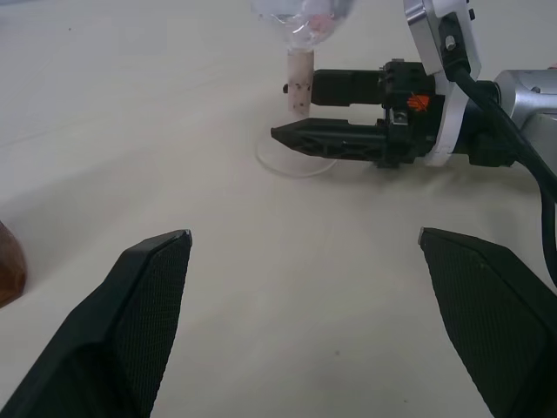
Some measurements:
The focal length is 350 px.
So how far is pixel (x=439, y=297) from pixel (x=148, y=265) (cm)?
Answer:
7.5 centimetres.
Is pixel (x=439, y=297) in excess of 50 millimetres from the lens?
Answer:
Yep.
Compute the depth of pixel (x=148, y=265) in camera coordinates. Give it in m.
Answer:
0.073 metres.
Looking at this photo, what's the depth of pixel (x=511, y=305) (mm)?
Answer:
65 millimetres.
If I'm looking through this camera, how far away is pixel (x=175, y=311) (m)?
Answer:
0.088 metres.
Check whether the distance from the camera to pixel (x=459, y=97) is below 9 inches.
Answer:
Yep.
